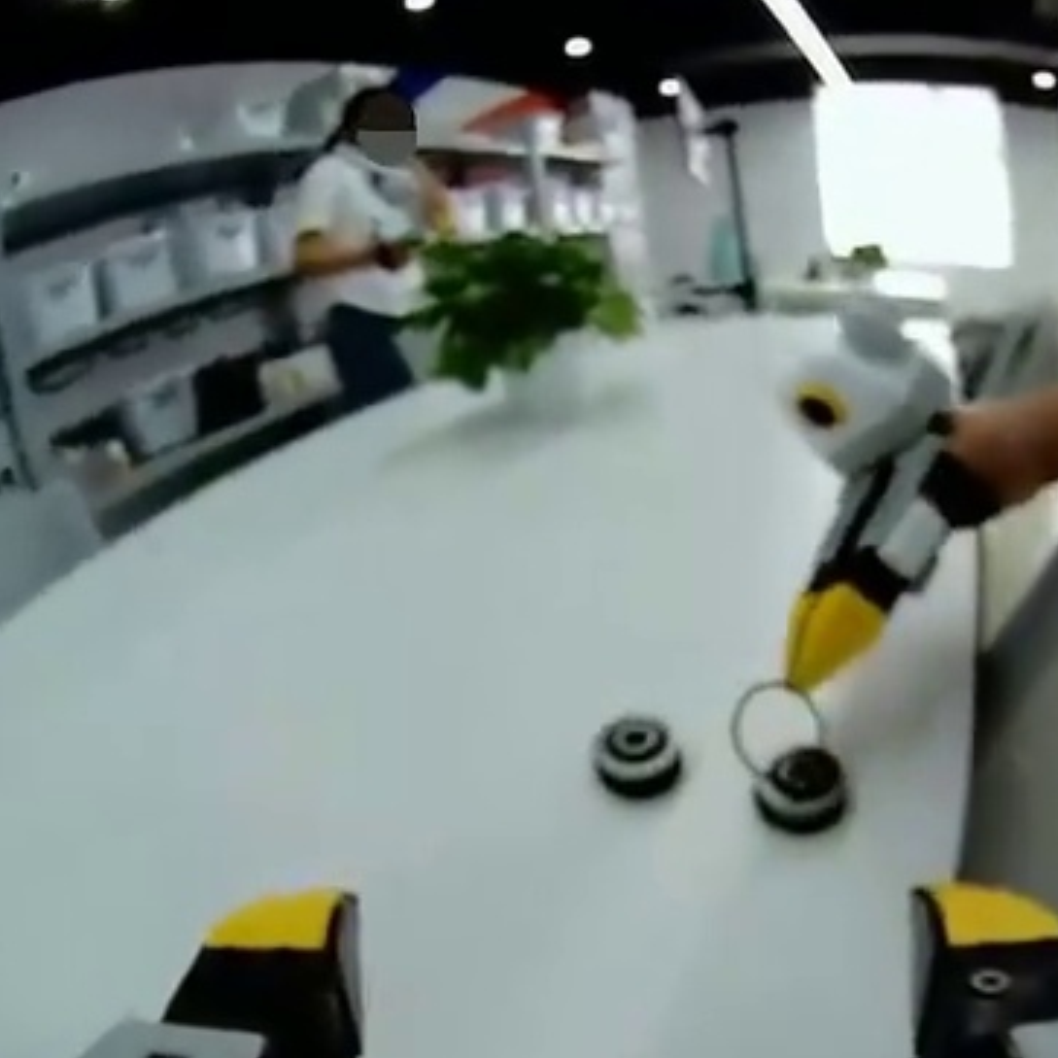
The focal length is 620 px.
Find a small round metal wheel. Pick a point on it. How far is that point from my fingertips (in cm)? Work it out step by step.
Where the fingertips would meet: at (636, 897), depth: about 11.6 cm
Small round metal wheel: at (636, 750), depth: about 28.3 cm
Forward = object depth - fingertip depth = 28.3 - 11.6 = 16.7 cm
Right of the fingertips: about 0.5 cm
Down from the fingertips: about 0.8 cm
Straight-line distance = sqrt(forward^2 + right^2 + down^2) = sqrt(16.7^2 + 0.5^2 + 0.8^2) = 16.7 cm
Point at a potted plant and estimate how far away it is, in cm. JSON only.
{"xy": [514, 301], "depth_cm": 77.2}
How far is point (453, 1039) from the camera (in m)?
0.188
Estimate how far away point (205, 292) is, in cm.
155.9
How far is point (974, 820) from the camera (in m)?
0.268
